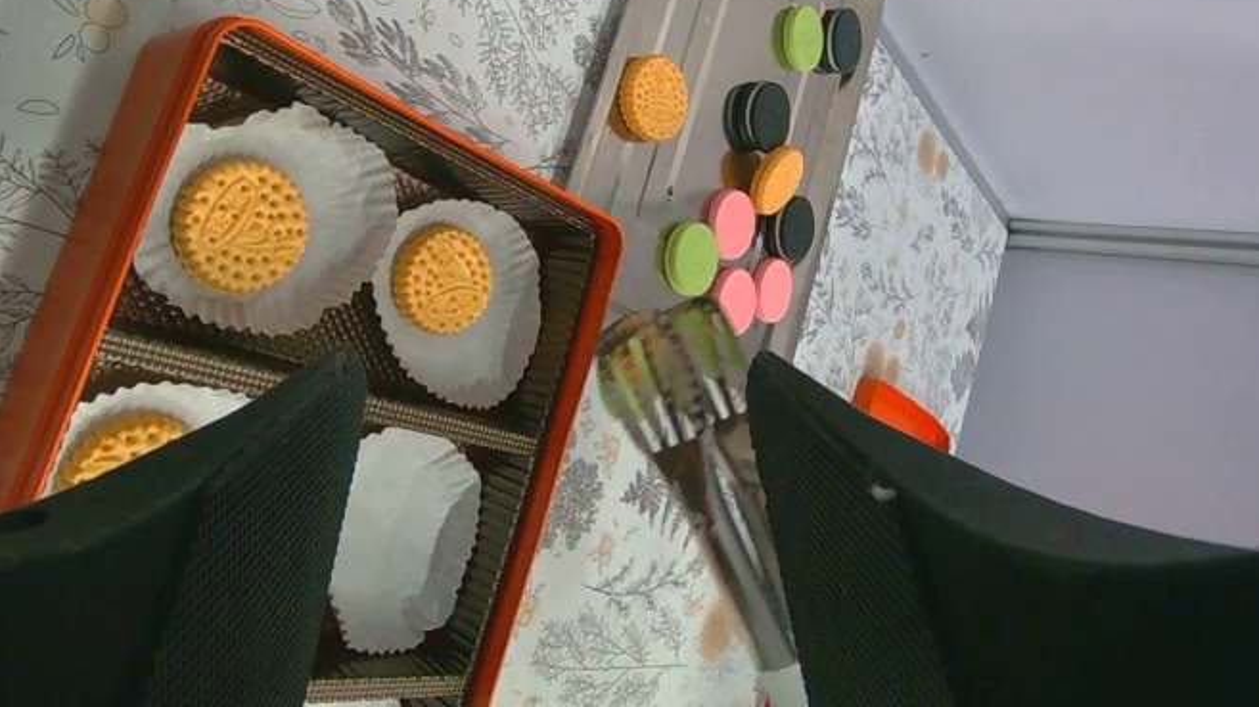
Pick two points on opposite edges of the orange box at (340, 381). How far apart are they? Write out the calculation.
Physical size ≈ 21.1 cm
Edge pixels: (55, 268), (559, 469)
Size in the image = √((559 − 55)² + (469 − 268)²) = 543 px
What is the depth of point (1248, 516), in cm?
74.9
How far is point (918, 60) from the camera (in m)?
0.72
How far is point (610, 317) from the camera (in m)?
0.46
